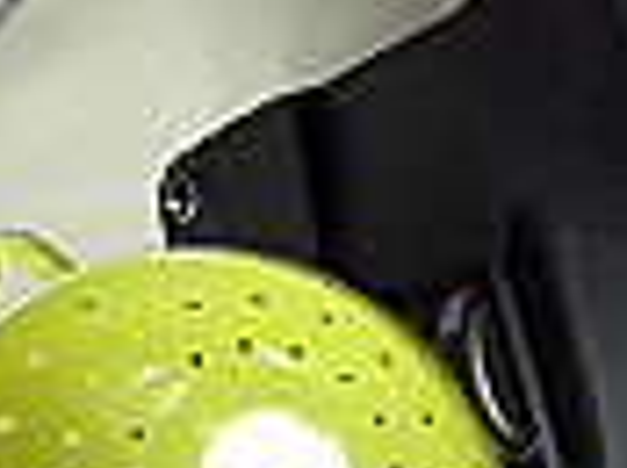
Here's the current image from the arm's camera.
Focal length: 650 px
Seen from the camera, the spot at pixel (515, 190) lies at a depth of 479mm.
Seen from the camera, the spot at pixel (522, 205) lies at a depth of 474mm.
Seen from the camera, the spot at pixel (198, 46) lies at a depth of 1123mm.
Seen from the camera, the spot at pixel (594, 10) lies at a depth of 454mm.
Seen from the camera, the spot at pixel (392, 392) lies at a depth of 149mm.
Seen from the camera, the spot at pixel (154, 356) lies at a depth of 158mm.
